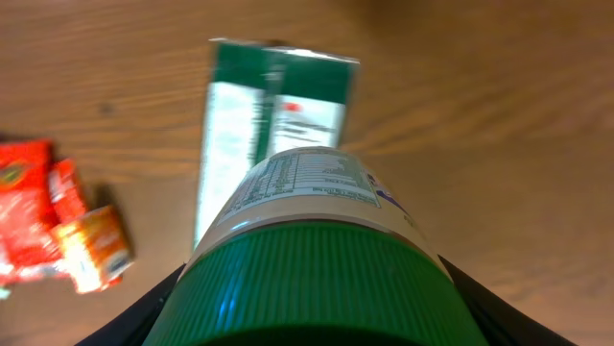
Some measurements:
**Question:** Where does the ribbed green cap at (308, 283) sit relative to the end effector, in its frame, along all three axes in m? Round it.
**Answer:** right: 0.00, up: 0.03, back: 0.03

